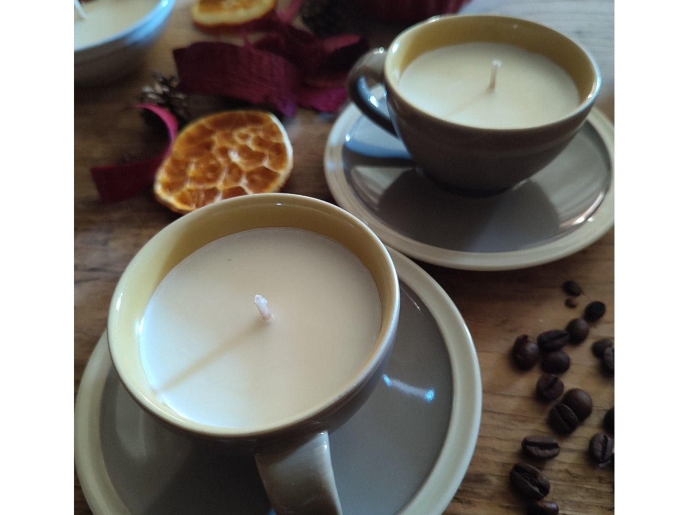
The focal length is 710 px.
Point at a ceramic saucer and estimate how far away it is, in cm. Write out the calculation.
Location: (465, 218)
Edges: (328, 185), (612, 212)
Apparent size = √((612 - 328)² + (212 - 185)²) = 285 px
Physical size ≈ 12.7 cm
Distance = focal length · physical size / apparent size = 710 · 12.7 / 285 = 31.6 cm
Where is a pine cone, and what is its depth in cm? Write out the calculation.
Location: (166, 97)
Edges: (144, 85), (189, 117)
Apparent size = √((189 - 144)² + (117 - 85)²) = 55 px
Physical size ≈ 2.8 cm
Distance = focal length · physical size / apparent size = 710 · 2.8 / 55 = 36.1 cm
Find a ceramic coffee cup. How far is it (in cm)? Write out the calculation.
Location: (478, 97)
Edges: (349, 91), (594, 99)
Apparent size = √((594 - 349)² + (99 - 91)²) = 245 px
Physical size ≈ 10.8 cm
Distance = focal length · physical size / apparent size = 710 · 10.8 / 245 = 31.3 cm
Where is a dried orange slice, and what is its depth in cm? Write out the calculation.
Location: (224, 160)
Edges: (153, 186), (287, 135)
Apparent size = √((287 - 153)² + (186 - 135)²) = 143 px
Physical size ≈ 6.9 cm
Distance = focal length · physical size / apparent size = 710 · 6.9 / 143 = 34.3 cm
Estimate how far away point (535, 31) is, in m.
0.33
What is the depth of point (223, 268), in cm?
26.5
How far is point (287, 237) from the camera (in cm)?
27.0
